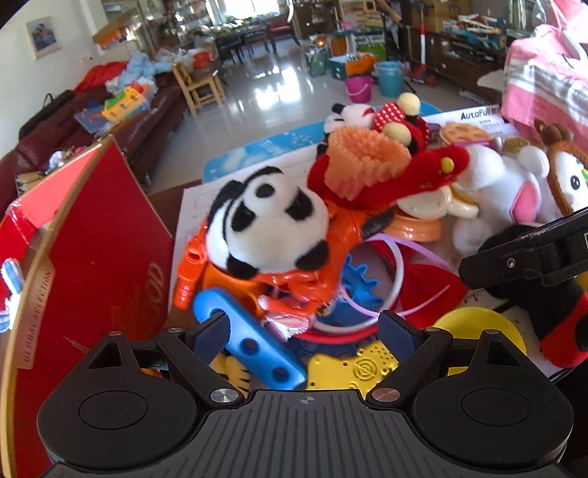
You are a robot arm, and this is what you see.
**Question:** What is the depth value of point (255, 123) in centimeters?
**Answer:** I'd estimate 182.8 centimeters.

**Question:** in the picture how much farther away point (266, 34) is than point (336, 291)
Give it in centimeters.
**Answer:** Estimated 338.2 centimeters.

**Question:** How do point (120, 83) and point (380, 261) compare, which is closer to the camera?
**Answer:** Point (380, 261) is nearer.

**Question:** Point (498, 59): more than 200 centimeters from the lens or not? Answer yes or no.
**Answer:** No.

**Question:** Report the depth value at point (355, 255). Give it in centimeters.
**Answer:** I'd say 32.3 centimeters.

